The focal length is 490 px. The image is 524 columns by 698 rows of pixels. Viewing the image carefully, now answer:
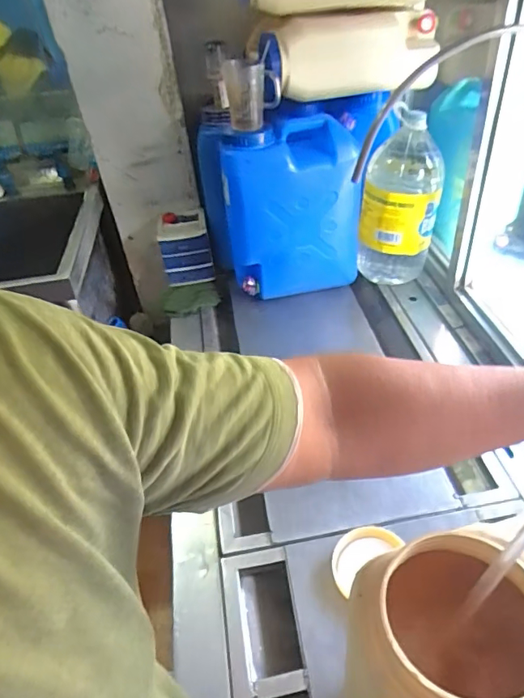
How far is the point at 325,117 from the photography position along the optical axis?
3.654ft

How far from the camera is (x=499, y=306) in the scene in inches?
56.35

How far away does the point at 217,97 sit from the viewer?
48.14 inches

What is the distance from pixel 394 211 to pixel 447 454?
3.088 feet

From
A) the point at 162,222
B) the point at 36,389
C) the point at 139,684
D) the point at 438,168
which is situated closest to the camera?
the point at 36,389

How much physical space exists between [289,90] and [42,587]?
1.206 m

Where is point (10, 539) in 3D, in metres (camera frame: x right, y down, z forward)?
(-0.095, 0.073, 0.188)

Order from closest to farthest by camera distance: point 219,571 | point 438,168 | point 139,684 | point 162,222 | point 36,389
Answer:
point 36,389 < point 139,684 < point 219,571 < point 438,168 < point 162,222

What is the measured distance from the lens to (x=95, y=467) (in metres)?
0.219

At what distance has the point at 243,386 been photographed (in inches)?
11.46

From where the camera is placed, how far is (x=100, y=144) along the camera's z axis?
4.161 ft

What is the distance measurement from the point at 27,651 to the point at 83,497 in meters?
0.060

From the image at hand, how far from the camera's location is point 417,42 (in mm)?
1187

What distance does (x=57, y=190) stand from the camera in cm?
145.3

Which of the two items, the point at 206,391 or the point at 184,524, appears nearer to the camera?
the point at 206,391

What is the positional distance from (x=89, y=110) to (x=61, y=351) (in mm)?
1215

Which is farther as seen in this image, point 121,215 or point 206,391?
point 121,215

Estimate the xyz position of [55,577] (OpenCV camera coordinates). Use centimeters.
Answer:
(-8.5, 9.4, 20.2)

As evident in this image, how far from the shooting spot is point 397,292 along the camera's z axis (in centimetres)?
130.8

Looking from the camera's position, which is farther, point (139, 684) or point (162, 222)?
point (162, 222)

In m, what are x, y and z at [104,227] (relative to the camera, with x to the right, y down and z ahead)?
(-0.453, -0.351, 1.465)

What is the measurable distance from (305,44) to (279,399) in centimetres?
103.8

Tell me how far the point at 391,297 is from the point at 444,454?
1.003m
